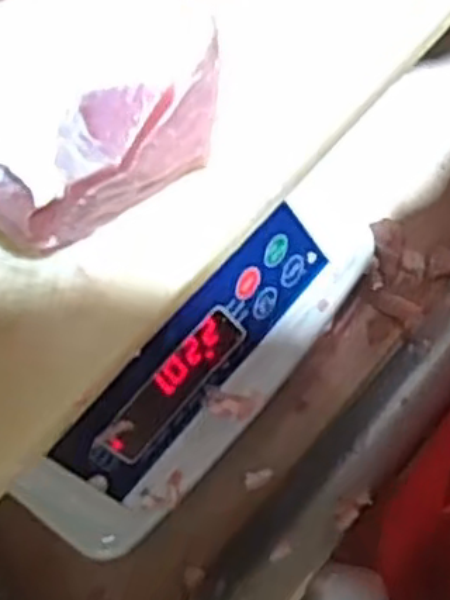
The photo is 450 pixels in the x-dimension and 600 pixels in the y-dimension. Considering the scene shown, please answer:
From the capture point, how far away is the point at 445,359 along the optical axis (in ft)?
1.70

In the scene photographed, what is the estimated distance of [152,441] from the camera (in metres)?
0.48

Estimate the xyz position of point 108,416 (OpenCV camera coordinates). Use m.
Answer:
(-0.055, 0.054, 0.453)

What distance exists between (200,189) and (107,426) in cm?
13.0

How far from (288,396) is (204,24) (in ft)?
0.81

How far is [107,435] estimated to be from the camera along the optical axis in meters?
0.46

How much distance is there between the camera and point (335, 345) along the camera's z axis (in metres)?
0.55

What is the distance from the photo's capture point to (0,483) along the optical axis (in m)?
0.38

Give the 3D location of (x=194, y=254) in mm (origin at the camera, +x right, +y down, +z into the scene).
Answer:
(-13, -20, 393)

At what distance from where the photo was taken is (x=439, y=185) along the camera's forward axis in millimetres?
557

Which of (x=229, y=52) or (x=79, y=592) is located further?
(x=79, y=592)

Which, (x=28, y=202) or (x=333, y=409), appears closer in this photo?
(x=28, y=202)

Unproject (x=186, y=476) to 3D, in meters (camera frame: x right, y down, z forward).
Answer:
(-0.020, 0.092, 0.500)

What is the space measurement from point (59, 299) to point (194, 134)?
9.0 cm

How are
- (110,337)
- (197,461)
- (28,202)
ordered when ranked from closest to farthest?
(28,202), (110,337), (197,461)

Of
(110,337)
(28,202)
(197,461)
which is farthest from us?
(197,461)

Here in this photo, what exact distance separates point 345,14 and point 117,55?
124mm

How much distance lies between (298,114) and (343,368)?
19.0 cm

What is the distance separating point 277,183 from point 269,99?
40mm

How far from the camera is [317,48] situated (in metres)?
0.41

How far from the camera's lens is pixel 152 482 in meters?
0.49

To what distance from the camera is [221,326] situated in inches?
18.65

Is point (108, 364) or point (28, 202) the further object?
point (108, 364)
